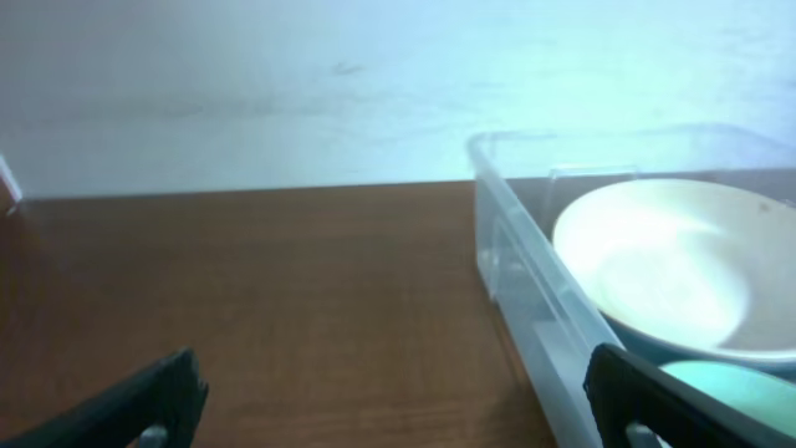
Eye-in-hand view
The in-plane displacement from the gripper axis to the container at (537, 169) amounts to 0.147 m to the right and 0.063 m down.
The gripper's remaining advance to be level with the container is 0.340 m.
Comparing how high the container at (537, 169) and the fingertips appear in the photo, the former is higher.
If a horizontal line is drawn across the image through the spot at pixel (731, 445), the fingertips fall above it.
